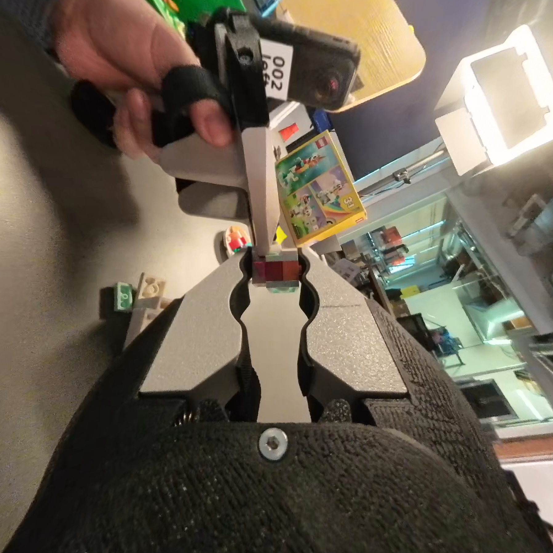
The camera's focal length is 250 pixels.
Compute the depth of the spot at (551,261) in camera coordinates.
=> 383.4 cm
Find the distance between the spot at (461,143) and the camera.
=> 69.4 cm
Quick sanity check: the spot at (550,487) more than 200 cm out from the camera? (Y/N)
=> Y
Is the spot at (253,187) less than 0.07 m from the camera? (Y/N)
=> N
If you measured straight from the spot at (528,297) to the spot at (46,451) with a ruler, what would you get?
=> 553.6 cm
